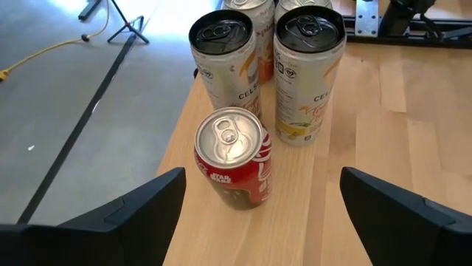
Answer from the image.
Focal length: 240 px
the red cola can at x=232, y=159 distance from fingertips (cm): 7
